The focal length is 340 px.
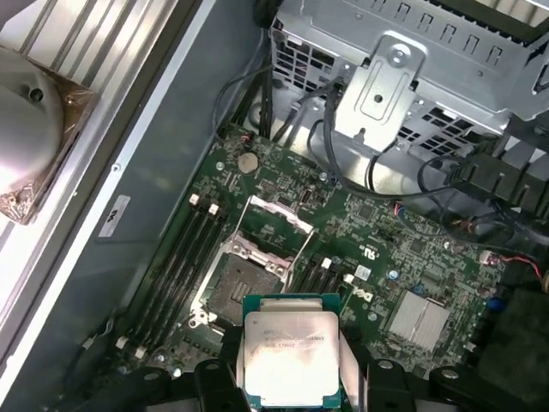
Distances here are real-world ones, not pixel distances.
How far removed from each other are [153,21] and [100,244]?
0.272 meters

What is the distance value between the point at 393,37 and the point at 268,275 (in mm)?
224

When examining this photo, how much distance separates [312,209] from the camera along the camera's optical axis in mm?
328

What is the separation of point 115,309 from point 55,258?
15.1 cm

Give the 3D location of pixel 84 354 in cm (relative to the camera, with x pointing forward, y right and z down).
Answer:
(27.9, -15.6, 12.0)

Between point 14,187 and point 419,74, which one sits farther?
point 14,187

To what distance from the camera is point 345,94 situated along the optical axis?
0.825 ft

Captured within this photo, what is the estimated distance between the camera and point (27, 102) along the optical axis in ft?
1.024

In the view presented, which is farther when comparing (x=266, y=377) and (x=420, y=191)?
(x=420, y=191)

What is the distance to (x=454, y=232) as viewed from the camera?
318mm

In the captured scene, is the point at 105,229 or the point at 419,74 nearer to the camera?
the point at 105,229

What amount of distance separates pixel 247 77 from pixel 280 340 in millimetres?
243

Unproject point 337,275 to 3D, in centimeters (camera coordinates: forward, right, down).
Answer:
(31.6, 6.0, 6.0)

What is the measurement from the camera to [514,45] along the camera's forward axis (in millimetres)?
252

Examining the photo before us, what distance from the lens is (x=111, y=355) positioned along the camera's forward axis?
32.2cm

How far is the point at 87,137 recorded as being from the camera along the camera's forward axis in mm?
361

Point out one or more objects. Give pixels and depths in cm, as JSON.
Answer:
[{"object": "green circuit board", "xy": [387, 249], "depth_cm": 32.4}, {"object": "chip", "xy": [289, 347], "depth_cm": 15.3}, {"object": "socket", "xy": [244, 275], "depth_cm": 32.1}]

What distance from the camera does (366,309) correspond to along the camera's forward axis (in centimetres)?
32.0
